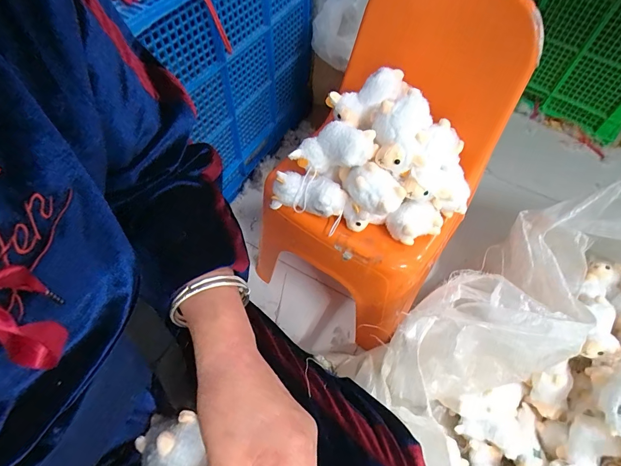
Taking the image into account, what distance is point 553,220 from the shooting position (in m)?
0.71

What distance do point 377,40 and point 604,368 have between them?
0.95 m

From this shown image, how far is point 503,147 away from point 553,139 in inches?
6.73

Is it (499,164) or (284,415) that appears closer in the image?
(284,415)

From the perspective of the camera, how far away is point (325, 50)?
89.0 cm

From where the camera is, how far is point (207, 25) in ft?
2.06

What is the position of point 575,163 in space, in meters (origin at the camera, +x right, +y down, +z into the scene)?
(0.848, -0.222, 1.114)

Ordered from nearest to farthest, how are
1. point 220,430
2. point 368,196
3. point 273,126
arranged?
point 220,430, point 368,196, point 273,126

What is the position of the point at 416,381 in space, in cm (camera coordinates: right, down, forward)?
(16.2, 22.7, 53.1)

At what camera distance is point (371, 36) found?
1003 millimetres

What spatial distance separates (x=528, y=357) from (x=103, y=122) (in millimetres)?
626

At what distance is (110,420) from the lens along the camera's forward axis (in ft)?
1.04

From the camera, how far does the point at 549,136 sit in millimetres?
1198

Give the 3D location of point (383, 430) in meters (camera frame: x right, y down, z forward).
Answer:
(0.070, 0.190, 0.336)

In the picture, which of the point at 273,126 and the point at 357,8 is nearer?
the point at 357,8

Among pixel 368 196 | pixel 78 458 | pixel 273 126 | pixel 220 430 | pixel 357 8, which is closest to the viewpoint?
pixel 220 430

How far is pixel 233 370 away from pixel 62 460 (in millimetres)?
187

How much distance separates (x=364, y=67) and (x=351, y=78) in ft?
0.29

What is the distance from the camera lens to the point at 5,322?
0.575ft

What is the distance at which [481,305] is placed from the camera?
0.57 m

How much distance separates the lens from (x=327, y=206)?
20.79 inches

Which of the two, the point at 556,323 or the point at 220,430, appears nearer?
the point at 220,430

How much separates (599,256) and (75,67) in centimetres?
98.5
